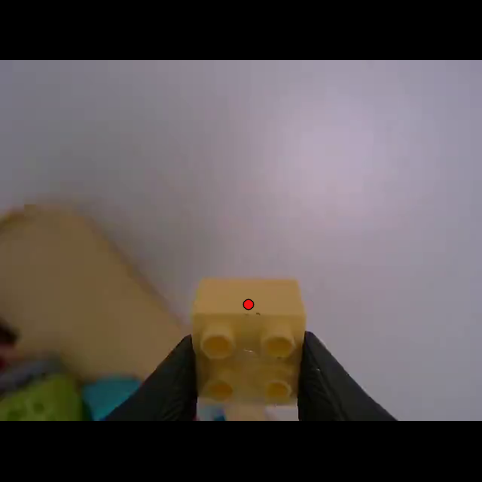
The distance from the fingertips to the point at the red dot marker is 20 millimeters.
